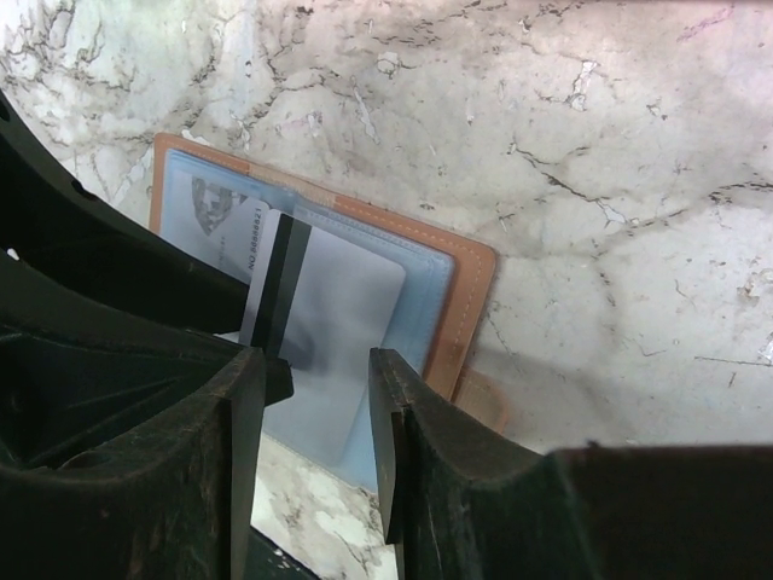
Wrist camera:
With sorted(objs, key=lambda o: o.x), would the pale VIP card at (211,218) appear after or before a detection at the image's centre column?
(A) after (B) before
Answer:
B
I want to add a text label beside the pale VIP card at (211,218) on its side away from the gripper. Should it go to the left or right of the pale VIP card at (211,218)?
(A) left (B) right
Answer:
A
